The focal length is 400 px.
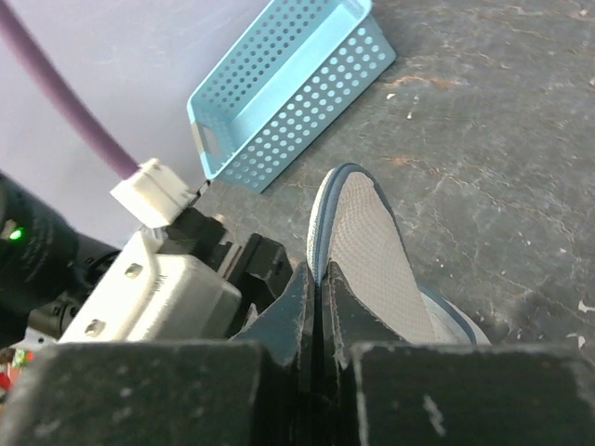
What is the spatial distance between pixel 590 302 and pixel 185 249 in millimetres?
298

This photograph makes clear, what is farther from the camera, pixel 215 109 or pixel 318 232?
pixel 215 109

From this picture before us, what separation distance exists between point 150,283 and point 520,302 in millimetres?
300

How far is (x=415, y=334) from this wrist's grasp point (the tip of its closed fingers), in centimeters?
7.8

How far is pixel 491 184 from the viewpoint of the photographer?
36.3 centimetres

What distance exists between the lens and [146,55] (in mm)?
612

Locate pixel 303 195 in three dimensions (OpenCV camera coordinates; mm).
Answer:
(9, -36, 530)

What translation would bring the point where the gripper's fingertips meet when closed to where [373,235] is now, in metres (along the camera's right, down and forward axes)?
(0.026, -0.012, 0.030)

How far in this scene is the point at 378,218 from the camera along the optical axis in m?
0.18

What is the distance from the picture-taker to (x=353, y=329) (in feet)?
0.28

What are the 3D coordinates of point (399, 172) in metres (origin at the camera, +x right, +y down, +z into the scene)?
(0.113, -0.056, 0.439)

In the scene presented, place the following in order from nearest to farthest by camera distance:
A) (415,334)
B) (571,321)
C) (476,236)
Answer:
1. (415,334)
2. (571,321)
3. (476,236)

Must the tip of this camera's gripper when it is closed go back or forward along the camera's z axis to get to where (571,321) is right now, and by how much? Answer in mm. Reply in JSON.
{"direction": "forward", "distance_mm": 136}

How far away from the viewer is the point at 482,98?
15.76 inches

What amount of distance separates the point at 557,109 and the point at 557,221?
10.8 centimetres

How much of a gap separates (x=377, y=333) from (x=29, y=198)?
0.15 m

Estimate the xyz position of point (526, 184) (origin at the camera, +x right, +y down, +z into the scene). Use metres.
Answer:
(0.203, -0.034, 0.342)

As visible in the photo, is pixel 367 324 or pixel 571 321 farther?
pixel 571 321

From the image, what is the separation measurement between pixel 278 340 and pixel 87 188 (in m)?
0.74

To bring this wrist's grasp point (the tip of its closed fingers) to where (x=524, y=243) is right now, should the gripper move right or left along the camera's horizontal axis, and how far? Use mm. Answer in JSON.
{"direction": "right", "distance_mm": 184}

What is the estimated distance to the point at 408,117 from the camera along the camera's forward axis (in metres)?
0.46

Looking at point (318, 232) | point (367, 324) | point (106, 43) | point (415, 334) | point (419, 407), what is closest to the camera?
point (419, 407)

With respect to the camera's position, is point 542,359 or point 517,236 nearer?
point 542,359

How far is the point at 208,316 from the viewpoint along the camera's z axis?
0.13 metres

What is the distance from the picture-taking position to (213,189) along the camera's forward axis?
68.2 centimetres

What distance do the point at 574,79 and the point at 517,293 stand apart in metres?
0.20

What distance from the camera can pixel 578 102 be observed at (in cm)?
33.4
